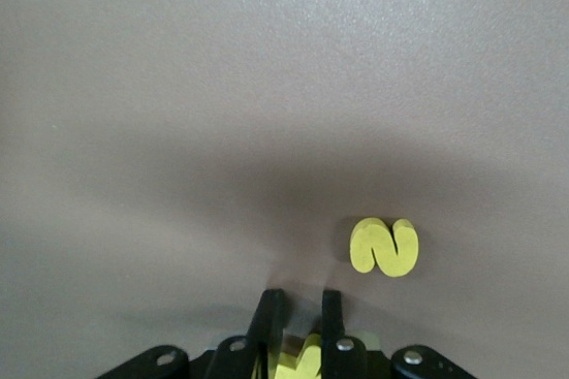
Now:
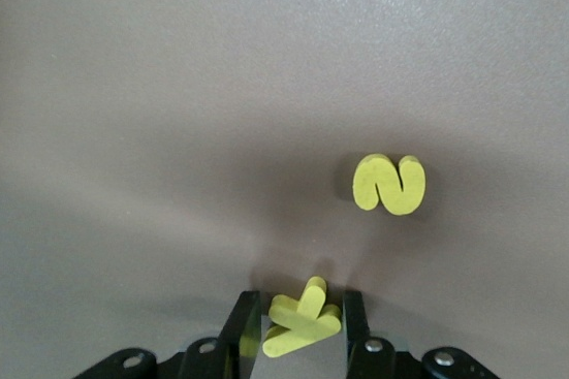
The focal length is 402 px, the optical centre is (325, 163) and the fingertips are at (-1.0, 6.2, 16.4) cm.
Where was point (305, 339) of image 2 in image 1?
out of view
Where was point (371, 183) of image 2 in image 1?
[367, 248]
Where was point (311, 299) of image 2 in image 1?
[309, 358]
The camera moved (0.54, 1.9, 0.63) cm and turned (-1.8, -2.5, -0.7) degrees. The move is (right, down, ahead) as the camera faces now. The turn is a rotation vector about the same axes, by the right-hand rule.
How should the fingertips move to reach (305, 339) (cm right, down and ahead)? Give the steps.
Same point in image 1: out of view, so can't triangulate
Depth by eye ~ 15.2 cm
Right of the camera = (x - centre x) * depth / focal length = (305 - 325) * 15.2 / 402 = -0.8 cm
Down from the camera = (y - centre y) * depth / focal length = (339 - 163) * 15.2 / 402 = 6.7 cm
Offset = (right, down, depth) - fingertips = (-0.8, 6.7, 15.2) - (-1.0, 6.2, 16.4) = (0.2, 0.5, -1.2) cm
Between the fingers? yes
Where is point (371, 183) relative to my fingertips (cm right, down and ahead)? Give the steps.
Same point in image 1: (367, 248)
Lens distortion: small
Without the rotation = (367, 248) rotated by (1.8, 2.5, 0.7) degrees = (384, 236)
Parallax in y = 236 - 183 = 53 px
Pixels from centre = 236 - 163 = 73 px
Depth = (focal length * move down - pixels from centre * move ahead) / parallax = (402 * 1.9 - 73 * 0.63) / 53 = (763.8 - 45.99) / 53 = 717.81 / 53 = 13.5 cm
Right of the camera = (x - centre x) * depth / focal length = (371 - 325) * 13.5 / 402 = 1.5 cm
Down from the camera = (y - centre y) * depth / focal length = (183 - 163) * 13.5 / 402 = 0.7 cm
Offset = (right, down, depth) - fingertips = (1.5, 0.7, 13.5) - (-1.0, 6.2, 16.4) = (2.5, -5.5, -2.9) cm
Between the fingers? no
